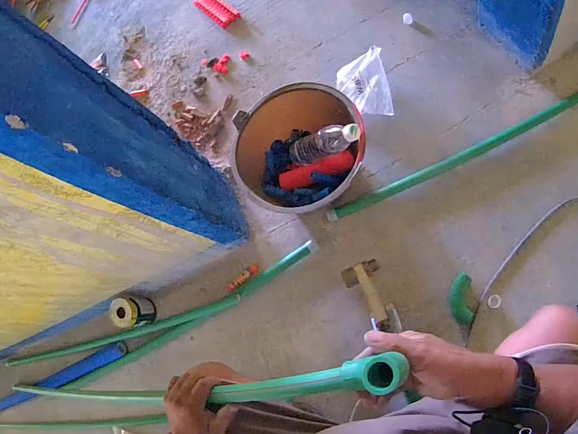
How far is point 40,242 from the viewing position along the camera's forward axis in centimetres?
51.4

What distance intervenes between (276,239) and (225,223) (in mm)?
154

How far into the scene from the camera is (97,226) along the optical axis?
0.550 metres

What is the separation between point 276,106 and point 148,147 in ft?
1.300

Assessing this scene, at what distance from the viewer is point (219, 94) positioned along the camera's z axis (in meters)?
1.051

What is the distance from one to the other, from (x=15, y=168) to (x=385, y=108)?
795mm

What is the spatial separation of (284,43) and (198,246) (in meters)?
0.678

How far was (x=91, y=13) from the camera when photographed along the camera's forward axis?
1433 millimetres

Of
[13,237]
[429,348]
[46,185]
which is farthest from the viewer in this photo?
[13,237]

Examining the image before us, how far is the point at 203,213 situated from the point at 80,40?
1328mm

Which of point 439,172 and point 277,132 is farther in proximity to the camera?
point 277,132

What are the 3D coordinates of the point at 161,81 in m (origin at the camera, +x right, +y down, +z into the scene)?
(-0.431, -0.467, 1.142)

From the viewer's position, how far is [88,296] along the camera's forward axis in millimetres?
810

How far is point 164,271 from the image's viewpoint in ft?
2.729

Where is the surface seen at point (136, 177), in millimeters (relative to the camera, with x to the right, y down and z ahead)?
(-223, -57, 501)

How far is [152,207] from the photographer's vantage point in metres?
0.567

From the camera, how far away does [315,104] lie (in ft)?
2.976

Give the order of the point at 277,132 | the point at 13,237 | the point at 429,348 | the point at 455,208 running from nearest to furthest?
the point at 429,348 < the point at 13,237 < the point at 455,208 < the point at 277,132

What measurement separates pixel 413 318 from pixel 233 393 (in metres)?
0.474

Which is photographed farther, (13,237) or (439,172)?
(439,172)

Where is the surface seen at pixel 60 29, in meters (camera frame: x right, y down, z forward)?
(-1.166, -0.976, 1.441)

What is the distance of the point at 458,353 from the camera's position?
313 mm
